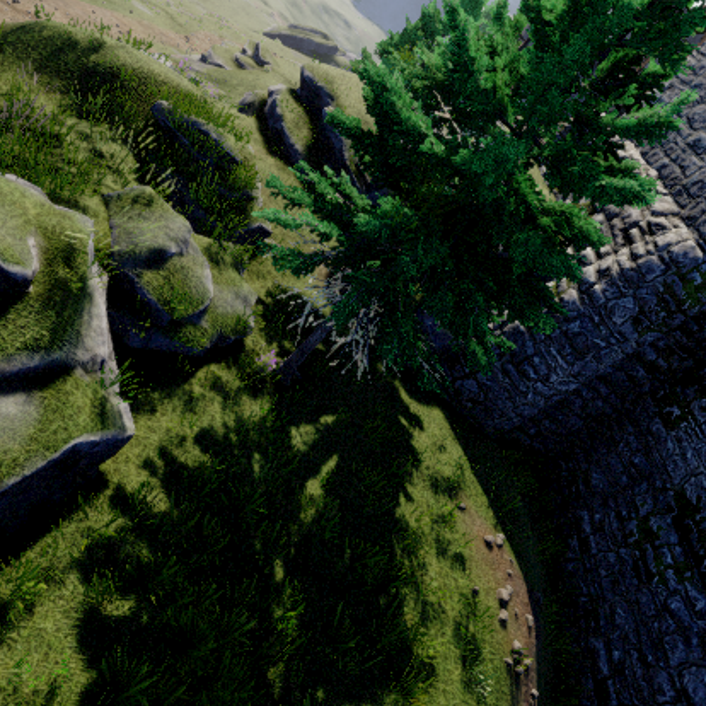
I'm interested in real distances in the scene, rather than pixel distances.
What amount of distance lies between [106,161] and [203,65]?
1315 inches

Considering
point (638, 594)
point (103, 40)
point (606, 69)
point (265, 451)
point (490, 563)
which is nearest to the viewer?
point (606, 69)

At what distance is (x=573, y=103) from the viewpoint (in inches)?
303

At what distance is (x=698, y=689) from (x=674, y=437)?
254 inches

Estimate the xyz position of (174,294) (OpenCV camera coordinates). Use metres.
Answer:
(-3.59, -1.27, 11.64)

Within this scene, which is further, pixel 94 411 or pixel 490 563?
pixel 490 563

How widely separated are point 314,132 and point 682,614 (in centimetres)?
1977

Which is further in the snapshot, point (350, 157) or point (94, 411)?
point (350, 157)

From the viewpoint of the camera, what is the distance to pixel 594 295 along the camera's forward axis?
14508 mm

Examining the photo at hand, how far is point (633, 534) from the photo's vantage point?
15.1 metres

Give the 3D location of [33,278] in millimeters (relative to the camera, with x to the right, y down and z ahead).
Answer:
(-4703, -1160, 8665)

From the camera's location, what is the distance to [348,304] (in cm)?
857

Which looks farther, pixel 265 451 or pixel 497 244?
pixel 265 451

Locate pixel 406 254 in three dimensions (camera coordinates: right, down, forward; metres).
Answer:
(0.81, -1.46, 7.83)

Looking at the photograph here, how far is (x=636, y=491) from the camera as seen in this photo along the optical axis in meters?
15.8

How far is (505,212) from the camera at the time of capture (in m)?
8.32

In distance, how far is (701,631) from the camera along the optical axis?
1305 centimetres

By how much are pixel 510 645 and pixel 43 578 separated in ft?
29.2

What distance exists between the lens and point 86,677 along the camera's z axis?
776 cm

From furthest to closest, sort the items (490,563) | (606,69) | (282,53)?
(282,53) > (490,563) > (606,69)

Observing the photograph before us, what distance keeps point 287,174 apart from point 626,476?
1543cm

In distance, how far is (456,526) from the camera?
13.0 m

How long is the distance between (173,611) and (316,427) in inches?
193
